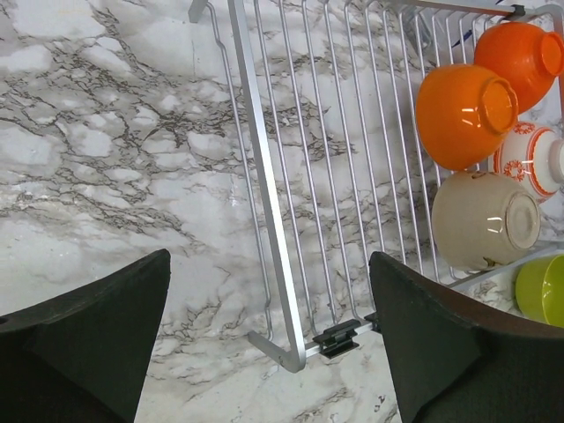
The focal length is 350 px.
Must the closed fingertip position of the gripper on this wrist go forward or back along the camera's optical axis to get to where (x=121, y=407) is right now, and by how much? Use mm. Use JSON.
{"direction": "back", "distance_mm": 45}

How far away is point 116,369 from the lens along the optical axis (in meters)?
0.101

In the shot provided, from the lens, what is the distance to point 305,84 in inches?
14.05

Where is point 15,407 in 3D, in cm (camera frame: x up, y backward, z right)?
(-3.7, -6.6, -5.2)

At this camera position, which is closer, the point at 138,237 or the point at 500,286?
the point at 138,237

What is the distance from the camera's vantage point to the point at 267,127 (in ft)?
1.106

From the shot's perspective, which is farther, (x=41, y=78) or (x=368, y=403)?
(x=368, y=403)

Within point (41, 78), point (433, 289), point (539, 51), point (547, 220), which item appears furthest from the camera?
point (547, 220)

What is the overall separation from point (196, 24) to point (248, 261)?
8.65 inches

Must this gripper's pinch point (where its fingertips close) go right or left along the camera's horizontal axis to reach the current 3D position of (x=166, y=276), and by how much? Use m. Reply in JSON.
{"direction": "left", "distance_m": 0.044}

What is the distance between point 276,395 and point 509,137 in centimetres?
38.2

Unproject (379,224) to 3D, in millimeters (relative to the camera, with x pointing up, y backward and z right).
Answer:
(-10, -398, 109)

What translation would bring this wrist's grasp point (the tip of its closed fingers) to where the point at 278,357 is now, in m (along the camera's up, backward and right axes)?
(-0.092, -0.121, 0.002)

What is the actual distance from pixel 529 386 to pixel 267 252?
0.284 meters

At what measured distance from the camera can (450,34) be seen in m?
0.397

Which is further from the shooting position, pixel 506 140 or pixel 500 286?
pixel 500 286

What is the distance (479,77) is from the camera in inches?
13.30

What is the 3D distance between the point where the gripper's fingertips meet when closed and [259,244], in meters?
0.182

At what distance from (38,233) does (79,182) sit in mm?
47

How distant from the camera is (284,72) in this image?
346mm

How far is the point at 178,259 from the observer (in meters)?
0.296

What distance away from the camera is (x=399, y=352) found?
0.365ft

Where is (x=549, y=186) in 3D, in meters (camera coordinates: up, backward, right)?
(0.034, -0.395, 0.306)

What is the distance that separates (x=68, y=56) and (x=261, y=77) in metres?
0.161

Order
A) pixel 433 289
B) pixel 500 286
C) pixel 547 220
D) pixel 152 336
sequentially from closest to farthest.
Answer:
pixel 433 289
pixel 152 336
pixel 500 286
pixel 547 220

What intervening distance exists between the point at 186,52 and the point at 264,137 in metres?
0.139

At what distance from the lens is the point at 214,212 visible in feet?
1.021
